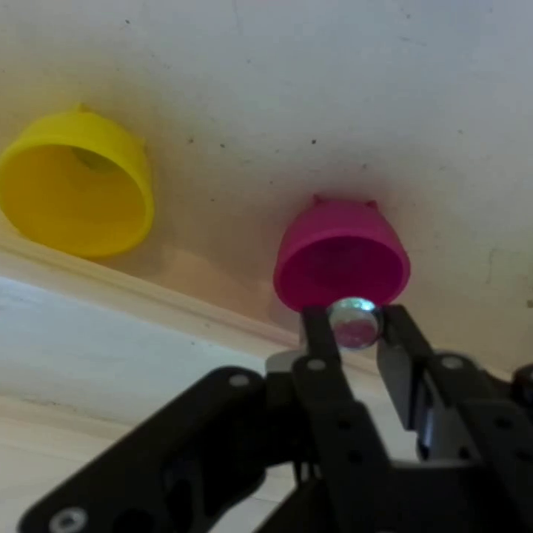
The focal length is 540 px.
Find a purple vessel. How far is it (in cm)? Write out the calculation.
Position in the image: (334, 221)
Edges: (277, 255), (403, 247)
Size in the image = √((403 − 277)² + (255 − 247)²) = 126 px
Actual size ≈ 5.1 cm
Distance from the camera = focal length × actual size / size in the image = 540 × 5.1 / 126 = 21.9 cm
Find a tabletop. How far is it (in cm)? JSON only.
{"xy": [493, 118], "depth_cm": 21.8}
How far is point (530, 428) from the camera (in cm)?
9.7
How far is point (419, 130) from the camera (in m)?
0.222
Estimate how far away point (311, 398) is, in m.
0.110
